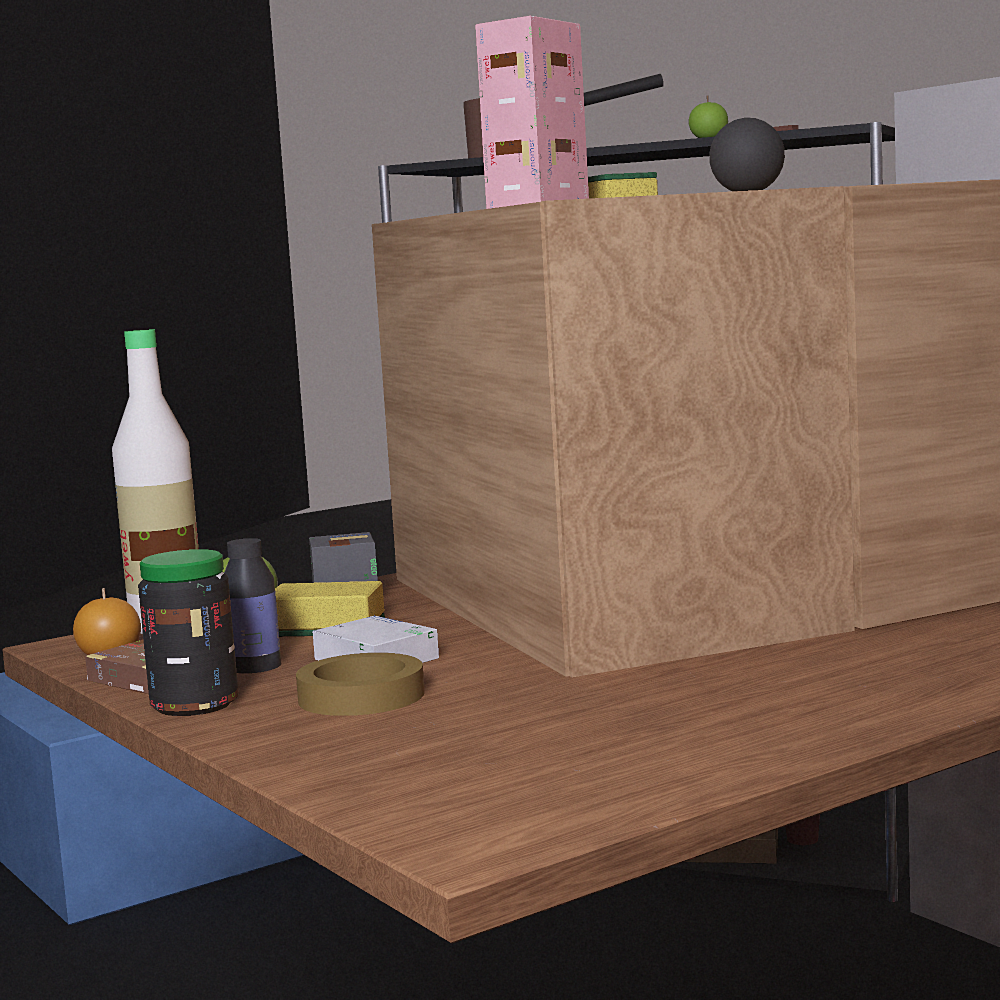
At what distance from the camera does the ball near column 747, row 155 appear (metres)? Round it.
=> About 1.4 m
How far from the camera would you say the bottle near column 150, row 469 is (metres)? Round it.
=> About 1.5 m
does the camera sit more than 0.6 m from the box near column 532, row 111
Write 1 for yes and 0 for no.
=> 1
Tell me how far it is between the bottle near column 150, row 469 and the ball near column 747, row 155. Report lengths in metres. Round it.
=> About 0.6 m
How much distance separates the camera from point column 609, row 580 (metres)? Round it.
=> About 1.3 m
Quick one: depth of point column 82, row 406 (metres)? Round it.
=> About 5.4 m
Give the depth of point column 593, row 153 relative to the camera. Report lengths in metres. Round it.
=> About 2.4 m
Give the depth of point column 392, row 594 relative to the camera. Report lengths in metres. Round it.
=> About 1.7 m
